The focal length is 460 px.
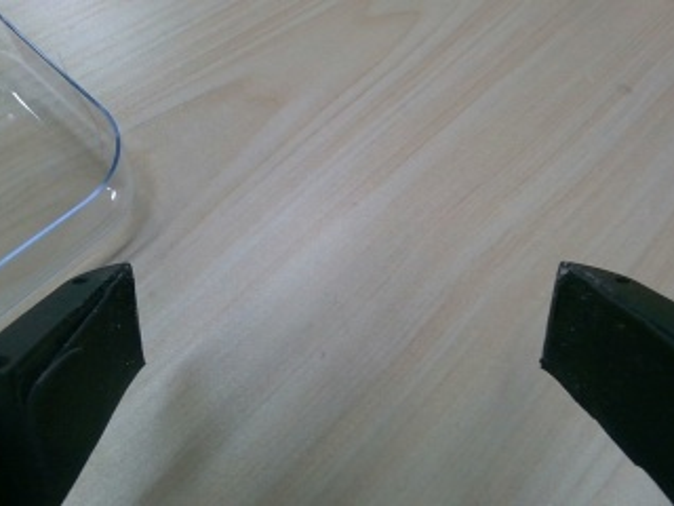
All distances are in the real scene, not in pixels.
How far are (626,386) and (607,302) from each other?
0.046 feet

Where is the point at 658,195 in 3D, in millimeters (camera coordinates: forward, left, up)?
(186, -123, 22)

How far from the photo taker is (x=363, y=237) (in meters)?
0.16

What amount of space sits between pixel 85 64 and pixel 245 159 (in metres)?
0.07

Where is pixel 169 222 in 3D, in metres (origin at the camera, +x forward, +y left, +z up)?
(0.147, 0.055, 0.010)

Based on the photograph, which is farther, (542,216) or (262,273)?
(542,216)

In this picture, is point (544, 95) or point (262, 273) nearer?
point (262, 273)

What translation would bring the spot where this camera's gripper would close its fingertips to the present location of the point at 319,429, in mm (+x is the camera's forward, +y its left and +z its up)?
(17, 5, -43)

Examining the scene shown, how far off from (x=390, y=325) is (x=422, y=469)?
4.2 centimetres

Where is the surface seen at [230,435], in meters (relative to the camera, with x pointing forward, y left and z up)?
(0.126, 0.030, -0.051)

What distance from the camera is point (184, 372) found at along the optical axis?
0.13m

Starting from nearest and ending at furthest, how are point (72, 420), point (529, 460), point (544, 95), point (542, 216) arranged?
point (72, 420) < point (529, 460) < point (542, 216) < point (544, 95)

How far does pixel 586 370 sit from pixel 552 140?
0.411 ft

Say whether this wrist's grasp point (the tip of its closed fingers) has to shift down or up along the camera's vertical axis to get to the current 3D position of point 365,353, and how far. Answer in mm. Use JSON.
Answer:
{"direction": "down", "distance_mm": 23}

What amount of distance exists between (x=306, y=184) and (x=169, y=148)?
5.0 centimetres

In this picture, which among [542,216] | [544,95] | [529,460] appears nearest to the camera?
[529,460]

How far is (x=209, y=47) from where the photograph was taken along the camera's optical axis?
0.585ft

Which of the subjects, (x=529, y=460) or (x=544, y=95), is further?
(x=544, y=95)

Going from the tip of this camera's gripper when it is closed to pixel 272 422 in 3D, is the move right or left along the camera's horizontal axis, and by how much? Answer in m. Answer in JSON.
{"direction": "left", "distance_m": 0.018}

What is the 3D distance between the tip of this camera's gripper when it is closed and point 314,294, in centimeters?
3.4

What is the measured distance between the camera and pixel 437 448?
0.443 feet

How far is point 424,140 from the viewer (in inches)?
7.00

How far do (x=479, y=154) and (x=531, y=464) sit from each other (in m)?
0.11

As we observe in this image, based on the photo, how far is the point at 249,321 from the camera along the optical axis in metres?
0.14

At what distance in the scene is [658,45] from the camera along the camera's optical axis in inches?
8.70

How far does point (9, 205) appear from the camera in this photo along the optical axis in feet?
0.46

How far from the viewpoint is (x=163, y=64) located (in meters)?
0.17
